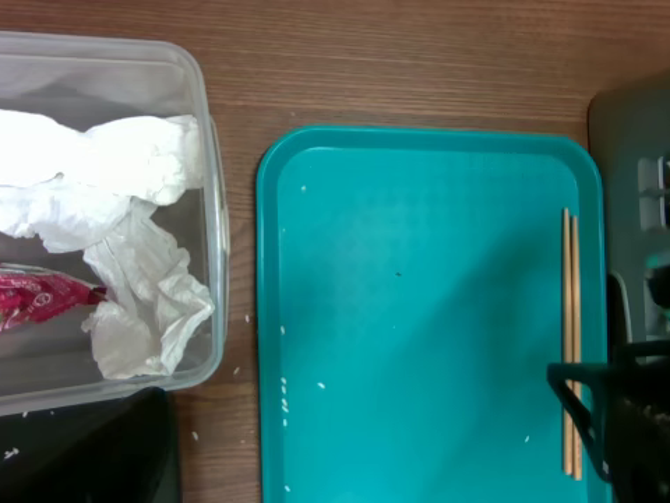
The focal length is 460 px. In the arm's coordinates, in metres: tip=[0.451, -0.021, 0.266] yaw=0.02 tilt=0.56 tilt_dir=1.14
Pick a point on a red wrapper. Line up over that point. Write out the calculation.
Red wrapper: at (0, 295)
Going straight down, the gripper lands at: (296, 309)
Gap right in the picture ≈ -0.163 m
Gap up in the picture ≈ 0.015 m
Picture right, in the arm's axes = (cos(yaw), sin(yaw)) = (cos(0.02), sin(0.02)) = (1.000, 0.020)
Picture up, in the arm's axes = (-sin(yaw), cos(yaw)) = (-0.020, 1.000)
Move = gap right * picture right + gap up * picture up = -0.163 * (1.000, 0.020) + 0.015 * (-0.020, 1.000) = (-0.163, 0.012) m
Goal = tip + move = (0.451, -0.021) + (-0.163, 0.012) = (0.288, -0.009) m
Distance to move = sqrt((-0.163)^2 + 0.012^2) = 0.163 m
Lined up before moving (within 0.02 m)? 0.163 >= 0.02, so no
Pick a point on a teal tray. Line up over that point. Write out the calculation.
Teal tray: at (409, 232)
Going straight down, the gripper lands at: (296, 309)
Gap right in the picture ≈ 0.092 m
Gap up in the picture ≈ 0.064 m
Picture right, in the arm's axes = (cos(yaw), sin(yaw)) = (cos(0.02), sin(0.02)) = (1.000, 0.020)
Picture up, in the arm's axes = (-sin(yaw), cos(yaw)) = (-0.020, 1.000)
Move = gap right * picture right + gap up * picture up = 0.092 * (1.000, 0.020) + 0.064 * (-0.020, 1.000) = (0.091, 0.066) m
Goal = tip + move = (0.451, -0.021) + (0.091, 0.066) = (0.542, 0.045) m
Distance to move = sqrt(0.091^2 + 0.066^2) = 0.112 m
Lined up before moving (within 0.02 m)? 0.112 >= 0.02, so no
